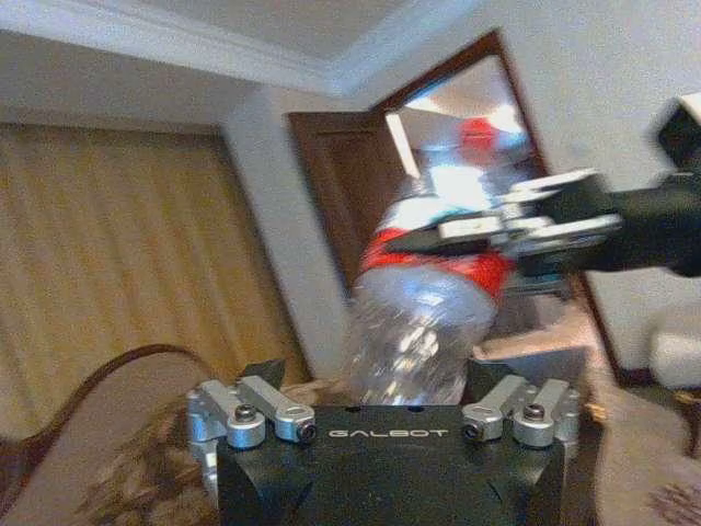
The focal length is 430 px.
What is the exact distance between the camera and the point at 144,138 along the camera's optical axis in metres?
2.37

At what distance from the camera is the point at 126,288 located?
80.23 inches

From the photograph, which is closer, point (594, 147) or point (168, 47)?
point (168, 47)

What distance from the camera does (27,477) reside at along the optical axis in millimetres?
1162

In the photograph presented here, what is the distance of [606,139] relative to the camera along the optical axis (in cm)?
203.1

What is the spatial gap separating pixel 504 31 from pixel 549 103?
43.7 cm

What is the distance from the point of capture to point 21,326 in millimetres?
1683

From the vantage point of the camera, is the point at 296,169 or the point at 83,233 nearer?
the point at 83,233

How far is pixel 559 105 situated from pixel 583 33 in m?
0.33

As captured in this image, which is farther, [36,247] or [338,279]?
[338,279]

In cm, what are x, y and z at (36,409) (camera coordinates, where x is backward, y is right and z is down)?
(-163.2, -120.5, 53.6)

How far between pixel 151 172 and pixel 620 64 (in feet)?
7.80

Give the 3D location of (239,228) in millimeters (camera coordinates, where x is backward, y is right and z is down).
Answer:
(-2609, -683, -244)

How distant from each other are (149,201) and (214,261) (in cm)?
45.9

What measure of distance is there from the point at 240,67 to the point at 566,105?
1.61 metres

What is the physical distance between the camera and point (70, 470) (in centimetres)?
121.9

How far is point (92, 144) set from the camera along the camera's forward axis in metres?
2.14

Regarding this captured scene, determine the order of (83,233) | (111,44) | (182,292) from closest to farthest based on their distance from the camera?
(111,44) < (83,233) < (182,292)

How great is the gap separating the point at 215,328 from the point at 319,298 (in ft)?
1.90

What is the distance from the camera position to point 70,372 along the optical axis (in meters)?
1.77

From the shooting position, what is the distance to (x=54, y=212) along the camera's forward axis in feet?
6.23

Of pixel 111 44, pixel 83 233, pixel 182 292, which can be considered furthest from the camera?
pixel 182 292

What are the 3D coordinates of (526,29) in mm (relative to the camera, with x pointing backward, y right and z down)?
(-2120, 862, -1189)
